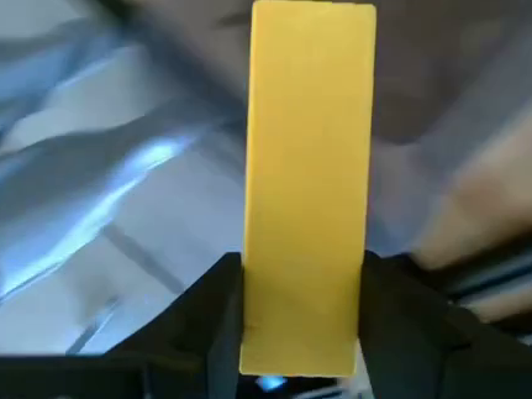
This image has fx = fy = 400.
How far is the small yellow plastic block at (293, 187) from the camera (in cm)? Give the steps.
Actual size ≈ 2.8 cm
Opposite edges: (246, 186), (367, 191)
Apparent size = √((367 - 246)² + (191 - 186)²) = 121 px
Distance = focal length · actual size / apparent size = 400 · 2.8 / 121 = 9.3 cm
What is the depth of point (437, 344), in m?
0.060
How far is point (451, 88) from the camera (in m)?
0.201
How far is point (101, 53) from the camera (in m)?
0.296
